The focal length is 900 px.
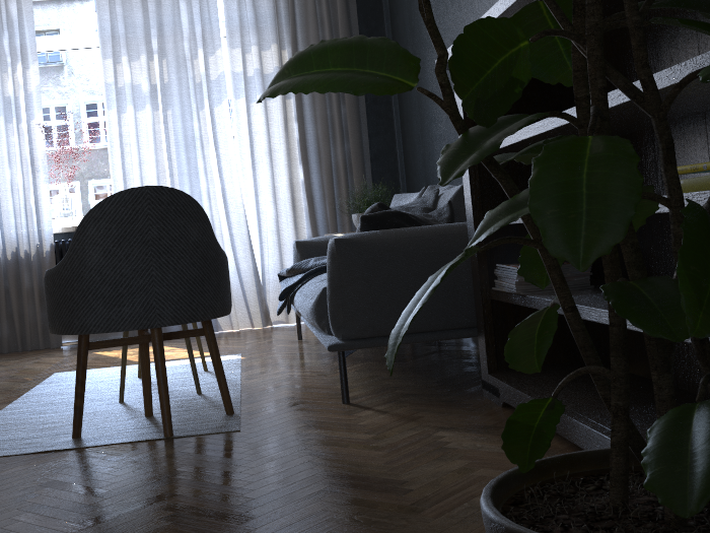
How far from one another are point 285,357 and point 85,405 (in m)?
1.21

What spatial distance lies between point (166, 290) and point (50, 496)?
2.64 ft

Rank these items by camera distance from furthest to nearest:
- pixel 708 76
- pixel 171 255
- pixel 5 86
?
pixel 5 86 → pixel 171 255 → pixel 708 76

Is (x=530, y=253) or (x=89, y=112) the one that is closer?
(x=530, y=253)

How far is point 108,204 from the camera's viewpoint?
279 centimetres

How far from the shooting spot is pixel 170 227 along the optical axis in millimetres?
2869

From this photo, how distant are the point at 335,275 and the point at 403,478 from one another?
110cm

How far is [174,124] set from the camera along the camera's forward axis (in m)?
6.20

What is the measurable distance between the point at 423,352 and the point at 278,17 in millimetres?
3019

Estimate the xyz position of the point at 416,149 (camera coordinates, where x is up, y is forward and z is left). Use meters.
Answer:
(0.77, 5.94, -0.40)

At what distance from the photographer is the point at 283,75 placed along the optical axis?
3.45 feet

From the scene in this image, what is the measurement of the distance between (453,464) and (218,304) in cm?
110

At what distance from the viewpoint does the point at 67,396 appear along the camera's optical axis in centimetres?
391

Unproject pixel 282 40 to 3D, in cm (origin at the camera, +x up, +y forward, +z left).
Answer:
(159, 626, 51)

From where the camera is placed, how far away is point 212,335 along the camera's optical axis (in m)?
3.15

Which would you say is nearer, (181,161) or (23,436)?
(23,436)

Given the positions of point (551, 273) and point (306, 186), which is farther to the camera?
point (306, 186)

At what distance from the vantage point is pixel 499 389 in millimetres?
2924

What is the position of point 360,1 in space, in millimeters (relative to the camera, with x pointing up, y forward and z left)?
(1942, 6542, -41)

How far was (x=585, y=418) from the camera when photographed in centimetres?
227

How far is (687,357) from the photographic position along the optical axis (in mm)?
2474

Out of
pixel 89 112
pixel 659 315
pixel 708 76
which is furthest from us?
pixel 89 112

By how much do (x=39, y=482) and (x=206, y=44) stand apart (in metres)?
4.32
